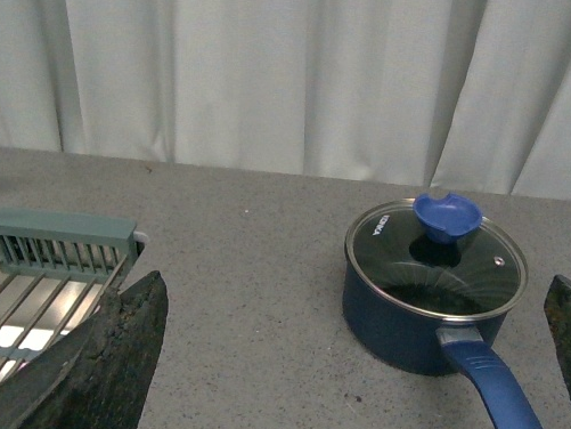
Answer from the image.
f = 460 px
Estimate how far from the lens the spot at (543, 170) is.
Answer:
65.2cm
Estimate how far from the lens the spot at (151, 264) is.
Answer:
53.9cm
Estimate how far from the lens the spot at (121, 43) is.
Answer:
63.1cm
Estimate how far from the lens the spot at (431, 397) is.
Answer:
39.8cm
